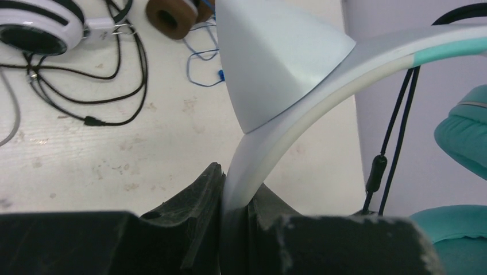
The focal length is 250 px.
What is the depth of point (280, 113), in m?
0.081
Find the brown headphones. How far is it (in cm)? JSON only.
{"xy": [173, 14], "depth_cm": 38.6}
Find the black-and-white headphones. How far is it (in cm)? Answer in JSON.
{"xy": [45, 25], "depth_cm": 27.2}
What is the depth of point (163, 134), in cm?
42.8
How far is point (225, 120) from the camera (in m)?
0.496
